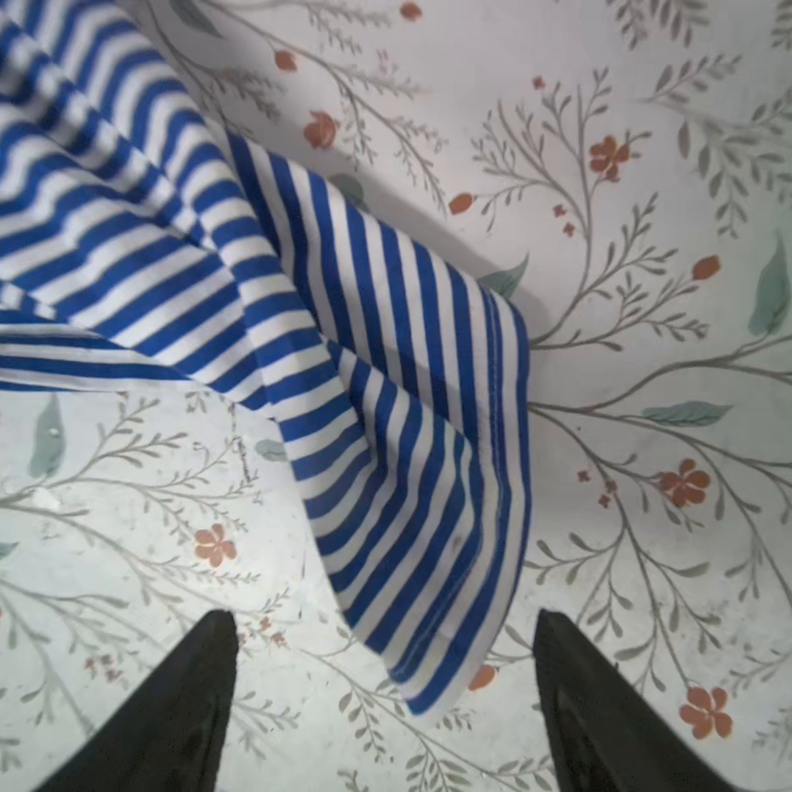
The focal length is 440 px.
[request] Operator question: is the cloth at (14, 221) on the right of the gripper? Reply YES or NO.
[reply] NO
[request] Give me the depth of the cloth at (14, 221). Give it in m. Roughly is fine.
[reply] 0.12
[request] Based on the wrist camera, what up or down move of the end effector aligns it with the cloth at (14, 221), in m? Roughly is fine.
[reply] up 0.07
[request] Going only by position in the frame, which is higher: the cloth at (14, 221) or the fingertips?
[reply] the cloth at (14, 221)
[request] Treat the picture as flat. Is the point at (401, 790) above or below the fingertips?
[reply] below
